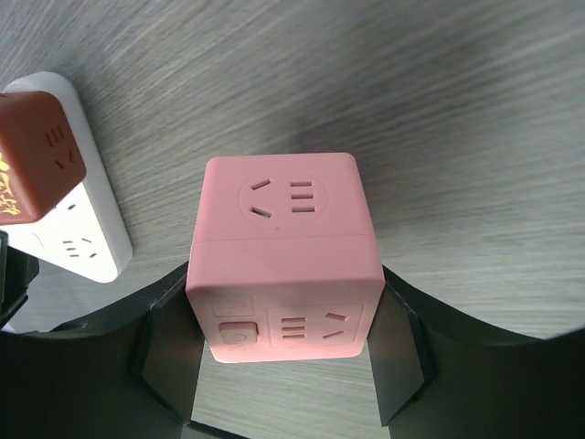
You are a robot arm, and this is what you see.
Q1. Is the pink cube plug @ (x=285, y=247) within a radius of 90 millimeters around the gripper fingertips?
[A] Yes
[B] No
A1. [A] Yes

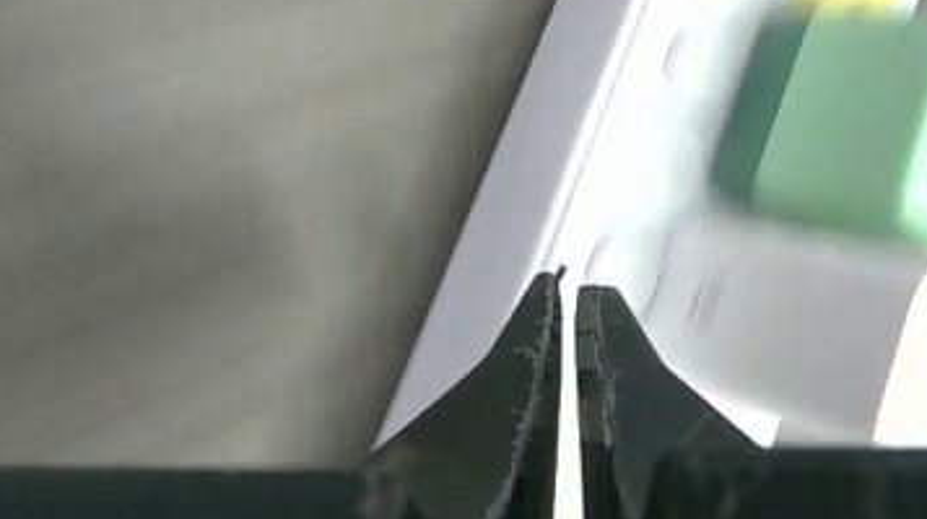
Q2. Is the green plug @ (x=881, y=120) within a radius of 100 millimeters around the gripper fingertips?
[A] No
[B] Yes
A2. [B] Yes

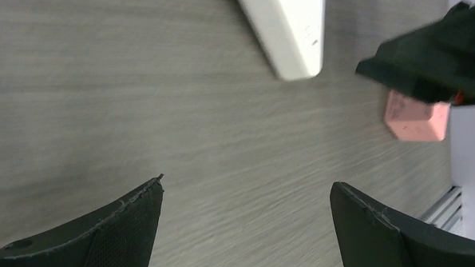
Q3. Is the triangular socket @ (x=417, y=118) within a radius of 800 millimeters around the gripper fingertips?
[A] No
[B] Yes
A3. [B] Yes

